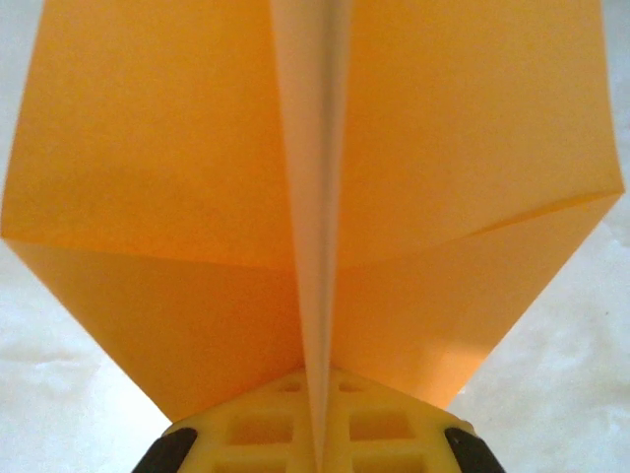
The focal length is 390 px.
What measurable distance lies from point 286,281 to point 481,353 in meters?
0.060

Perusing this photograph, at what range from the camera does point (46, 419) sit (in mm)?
121

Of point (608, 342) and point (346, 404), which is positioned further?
point (608, 342)

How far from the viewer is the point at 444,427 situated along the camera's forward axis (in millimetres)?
64

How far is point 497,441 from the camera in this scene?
0.427 ft

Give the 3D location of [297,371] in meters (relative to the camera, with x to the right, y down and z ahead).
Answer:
(-0.004, 0.029, 0.086)

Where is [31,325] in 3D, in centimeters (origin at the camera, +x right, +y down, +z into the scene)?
(-8.3, 2.5, 11.3)

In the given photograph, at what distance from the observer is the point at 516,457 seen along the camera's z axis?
0.132 m

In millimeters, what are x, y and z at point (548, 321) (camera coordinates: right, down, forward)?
(72, 25, 119)

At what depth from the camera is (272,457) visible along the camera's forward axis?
5.8 centimetres

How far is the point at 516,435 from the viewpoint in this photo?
0.425 feet

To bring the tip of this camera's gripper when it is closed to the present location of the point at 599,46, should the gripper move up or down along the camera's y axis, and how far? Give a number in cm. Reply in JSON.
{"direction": "up", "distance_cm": 8.4}

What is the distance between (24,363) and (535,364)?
0.519ft

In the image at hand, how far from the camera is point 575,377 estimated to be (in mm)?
124

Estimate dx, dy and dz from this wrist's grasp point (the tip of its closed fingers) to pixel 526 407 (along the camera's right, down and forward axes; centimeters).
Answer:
(6.9, 2.0, 3.4)

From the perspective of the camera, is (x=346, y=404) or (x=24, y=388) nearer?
(x=346, y=404)

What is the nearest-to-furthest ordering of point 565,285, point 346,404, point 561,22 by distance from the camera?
point 346,404 → point 561,22 → point 565,285

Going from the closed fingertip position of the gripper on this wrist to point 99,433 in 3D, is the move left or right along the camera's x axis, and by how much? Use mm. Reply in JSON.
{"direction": "left", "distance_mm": 70}

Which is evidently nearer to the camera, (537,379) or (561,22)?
(561,22)

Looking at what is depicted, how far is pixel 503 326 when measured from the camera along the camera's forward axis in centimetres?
10.6

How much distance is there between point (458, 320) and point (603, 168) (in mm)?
56

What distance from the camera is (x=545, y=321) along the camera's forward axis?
0.119 meters

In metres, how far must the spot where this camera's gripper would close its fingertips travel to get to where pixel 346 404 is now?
0.022

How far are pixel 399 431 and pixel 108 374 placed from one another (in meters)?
0.092

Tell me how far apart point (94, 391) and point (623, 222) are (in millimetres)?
166

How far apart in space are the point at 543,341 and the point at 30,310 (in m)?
0.155

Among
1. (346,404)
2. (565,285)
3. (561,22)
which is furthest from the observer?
(565,285)
